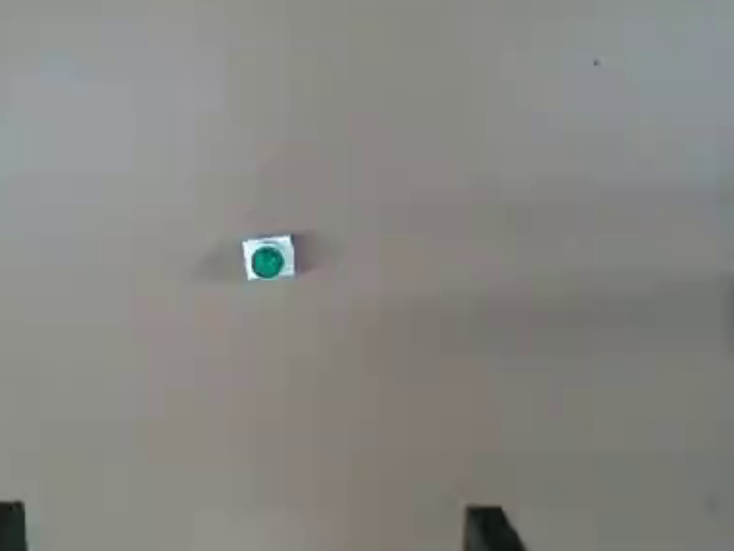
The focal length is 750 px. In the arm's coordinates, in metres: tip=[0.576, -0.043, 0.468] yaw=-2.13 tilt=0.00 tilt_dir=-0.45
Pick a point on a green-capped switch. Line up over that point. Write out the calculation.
Green-capped switch: at (268, 254)
Going straight down, the gripper lands at: (288, 272)
Offset right in the image ≈ -0.015 m
Offset up in the image ≈ 0.016 m
Image right, in the arm's axes = (cos(yaw), sin(yaw)) = (cos(-2.13), sin(-2.13)) = (-0.531, -0.848)
Image up, in the arm's axes = (-sin(yaw), cos(yaw)) = (0.848, -0.531)
Move = offset right · image right + offset up · image up = -0.015 · (-0.531, -0.848) + 0.016 · (0.848, -0.531) = (0.022, 0.004) m
Goal = tip + move = (0.576, -0.043) + (0.022, 0.004) = (0.598, -0.039) m
Length of the move = √(0.022² + 0.004²) = 0.022 m
Lined up before moving (within 0.02 m)? 0.022 ≥ 0.02, so no
